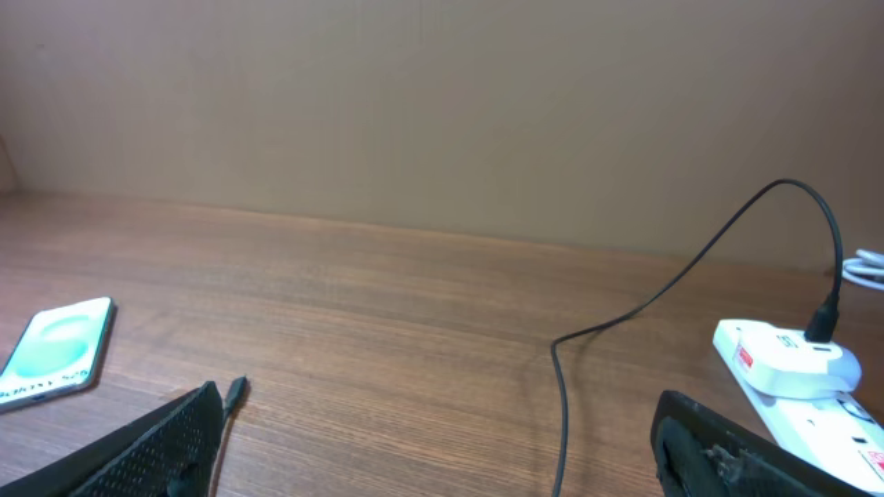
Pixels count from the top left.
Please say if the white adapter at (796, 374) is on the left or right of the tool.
right
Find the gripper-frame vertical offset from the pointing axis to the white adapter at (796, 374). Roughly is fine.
14 centimeters down
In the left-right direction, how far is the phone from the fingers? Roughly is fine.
33 centimeters to the left
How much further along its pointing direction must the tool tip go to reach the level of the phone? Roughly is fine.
approx. 23 centimeters
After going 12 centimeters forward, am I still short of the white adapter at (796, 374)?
yes
